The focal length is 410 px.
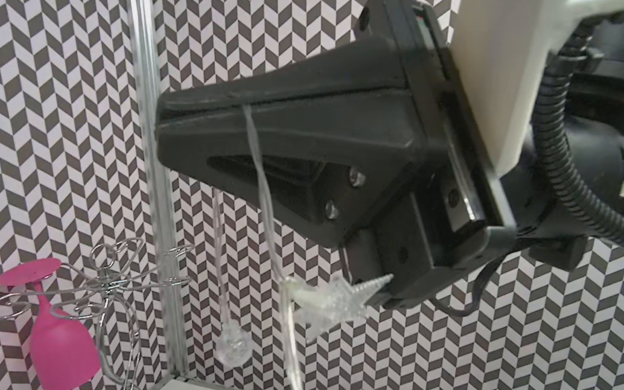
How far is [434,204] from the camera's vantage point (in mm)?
140

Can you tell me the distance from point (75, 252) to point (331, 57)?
2.184ft

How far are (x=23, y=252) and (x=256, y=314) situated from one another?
0.43m

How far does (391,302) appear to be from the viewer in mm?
160

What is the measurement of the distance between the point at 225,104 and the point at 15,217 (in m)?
0.58

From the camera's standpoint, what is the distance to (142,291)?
31.84 inches

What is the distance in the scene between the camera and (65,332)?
0.56 metres

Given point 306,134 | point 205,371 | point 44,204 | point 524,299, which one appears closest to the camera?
point 306,134

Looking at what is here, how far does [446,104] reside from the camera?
0.15m

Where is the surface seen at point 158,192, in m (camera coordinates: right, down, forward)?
(-0.312, 0.000, 0.813)

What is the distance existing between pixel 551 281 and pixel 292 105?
660 millimetres

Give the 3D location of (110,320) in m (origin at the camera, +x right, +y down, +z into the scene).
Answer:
(-0.385, 0.226, 0.738)

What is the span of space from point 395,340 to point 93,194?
0.59 metres

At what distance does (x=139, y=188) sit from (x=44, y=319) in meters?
0.30

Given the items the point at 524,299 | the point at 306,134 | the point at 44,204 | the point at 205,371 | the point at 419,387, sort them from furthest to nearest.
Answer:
the point at 205,371
the point at 419,387
the point at 524,299
the point at 44,204
the point at 306,134

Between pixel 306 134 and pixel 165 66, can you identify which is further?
pixel 165 66

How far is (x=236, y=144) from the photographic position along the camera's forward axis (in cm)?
13.2

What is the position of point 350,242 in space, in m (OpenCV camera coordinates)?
(0.016, 0.019, 0.167)

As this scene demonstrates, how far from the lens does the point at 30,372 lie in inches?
23.04

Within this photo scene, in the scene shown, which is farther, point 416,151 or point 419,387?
point 419,387

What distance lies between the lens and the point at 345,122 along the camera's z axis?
0.13m

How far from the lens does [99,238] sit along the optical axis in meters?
0.70

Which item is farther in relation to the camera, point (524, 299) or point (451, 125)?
point (524, 299)
